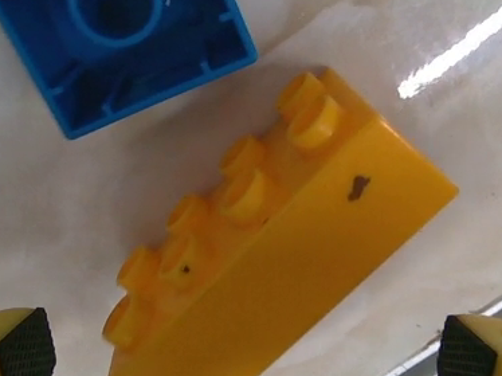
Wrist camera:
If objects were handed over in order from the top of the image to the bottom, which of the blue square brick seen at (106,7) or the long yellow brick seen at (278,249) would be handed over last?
The long yellow brick
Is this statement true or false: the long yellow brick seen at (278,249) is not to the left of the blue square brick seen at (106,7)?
True
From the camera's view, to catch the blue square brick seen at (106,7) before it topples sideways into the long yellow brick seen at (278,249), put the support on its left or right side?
Right
